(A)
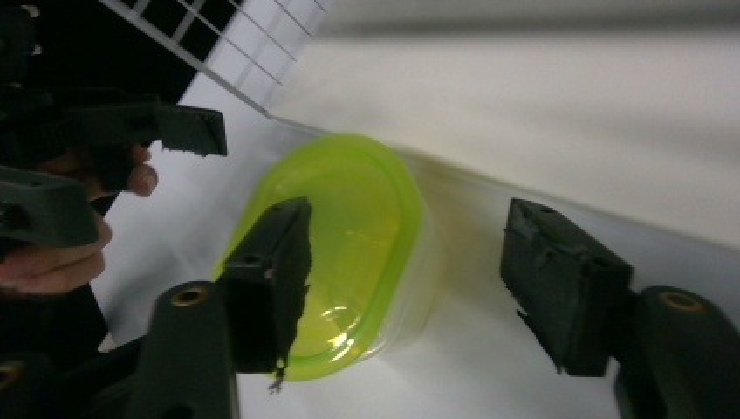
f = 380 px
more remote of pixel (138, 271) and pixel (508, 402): pixel (138, 271)
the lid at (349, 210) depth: 15.9cm
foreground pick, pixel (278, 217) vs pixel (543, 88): pixel (278, 217)
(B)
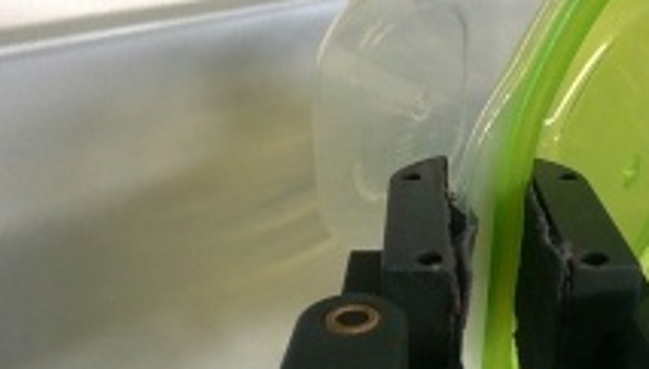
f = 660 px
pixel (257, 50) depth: 22.6cm
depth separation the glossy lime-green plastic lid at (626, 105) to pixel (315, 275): 6.2cm
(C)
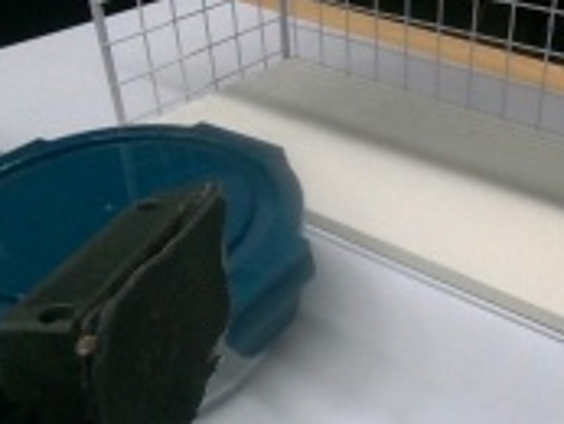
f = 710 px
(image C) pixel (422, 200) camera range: 37.9cm
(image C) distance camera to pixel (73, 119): 52.1cm
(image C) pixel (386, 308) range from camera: 33.2cm
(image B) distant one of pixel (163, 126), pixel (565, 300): pixel (163, 126)
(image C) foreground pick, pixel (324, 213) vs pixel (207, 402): pixel (207, 402)
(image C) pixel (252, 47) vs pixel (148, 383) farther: pixel (252, 47)
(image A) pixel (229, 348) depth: 5.7cm
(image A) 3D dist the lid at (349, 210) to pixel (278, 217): 6.9cm
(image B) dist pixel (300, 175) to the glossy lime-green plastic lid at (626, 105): 10.6cm
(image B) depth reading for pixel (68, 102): 18.6cm
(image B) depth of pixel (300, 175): 21.6cm
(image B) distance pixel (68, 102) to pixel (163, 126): 2.5cm
